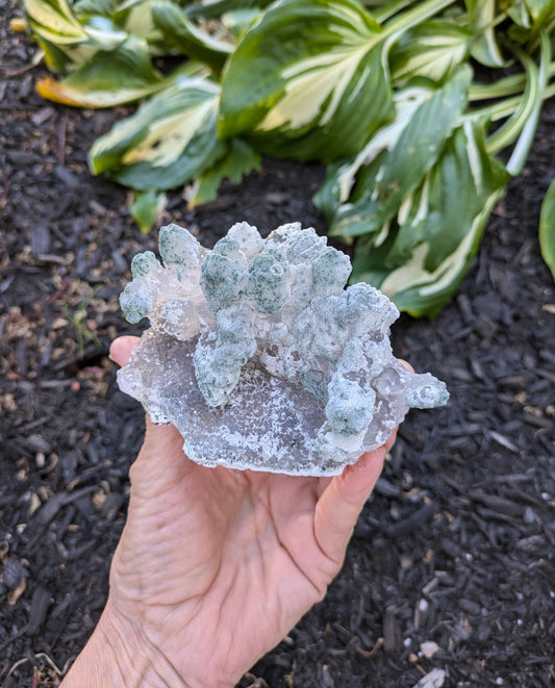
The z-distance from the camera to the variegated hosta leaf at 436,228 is 54.8 centimeters.
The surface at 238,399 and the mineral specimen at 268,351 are 2.3 centimeters apart.
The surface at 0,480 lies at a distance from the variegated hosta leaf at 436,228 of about 28.1 centimeters.
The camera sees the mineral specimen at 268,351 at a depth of 40.8 centimeters.
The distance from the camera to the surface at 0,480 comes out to 55.8 centimeters.
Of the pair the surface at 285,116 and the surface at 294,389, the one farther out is the surface at 285,116.
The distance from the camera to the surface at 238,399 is 40.2 centimeters.
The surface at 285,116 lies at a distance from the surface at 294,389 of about 23.5 centimeters.
